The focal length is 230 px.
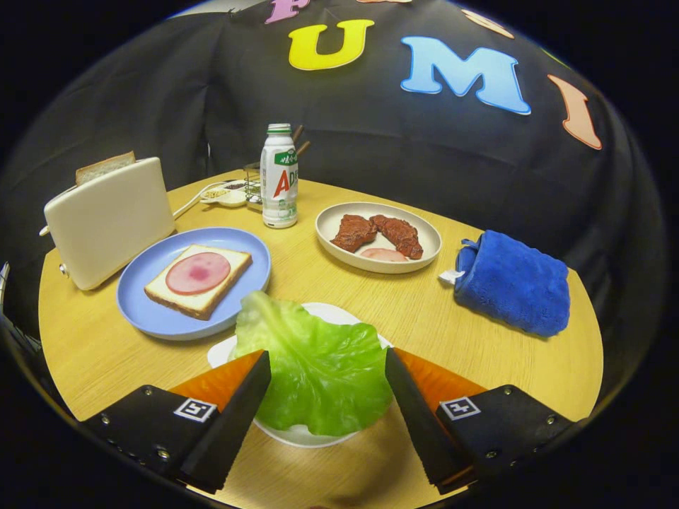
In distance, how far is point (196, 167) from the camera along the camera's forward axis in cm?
82.7

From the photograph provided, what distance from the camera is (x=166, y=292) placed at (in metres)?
0.204

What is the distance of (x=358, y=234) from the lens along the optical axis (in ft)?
1.145

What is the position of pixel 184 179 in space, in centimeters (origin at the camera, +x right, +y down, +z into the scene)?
(-69.3, -39.5, 80.1)

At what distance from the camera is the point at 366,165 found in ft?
1.951

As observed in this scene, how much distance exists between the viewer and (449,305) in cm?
26.8

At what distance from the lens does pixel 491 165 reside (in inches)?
17.18

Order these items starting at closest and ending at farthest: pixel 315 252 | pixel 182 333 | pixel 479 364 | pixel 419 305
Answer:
pixel 182 333 < pixel 479 364 < pixel 419 305 < pixel 315 252

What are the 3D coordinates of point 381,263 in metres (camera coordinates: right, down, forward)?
(0.052, 0.012, 0.279)

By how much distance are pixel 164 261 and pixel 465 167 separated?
67.6 centimetres

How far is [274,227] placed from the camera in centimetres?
39.8

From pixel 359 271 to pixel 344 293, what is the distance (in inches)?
2.11

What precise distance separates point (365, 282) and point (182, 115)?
1.107m

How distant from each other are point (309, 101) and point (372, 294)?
669 mm

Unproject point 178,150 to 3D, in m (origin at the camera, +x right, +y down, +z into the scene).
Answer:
(-0.701, -0.535, 0.710)

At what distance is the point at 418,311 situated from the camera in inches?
10.12

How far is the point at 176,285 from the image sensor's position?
0.214 meters

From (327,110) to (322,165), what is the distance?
0.205 meters

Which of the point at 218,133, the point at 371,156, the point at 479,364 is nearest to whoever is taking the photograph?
the point at 479,364

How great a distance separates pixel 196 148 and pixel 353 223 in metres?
0.939

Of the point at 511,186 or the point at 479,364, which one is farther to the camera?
the point at 511,186

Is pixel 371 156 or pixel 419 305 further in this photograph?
pixel 371 156

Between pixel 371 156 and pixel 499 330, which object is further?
pixel 371 156
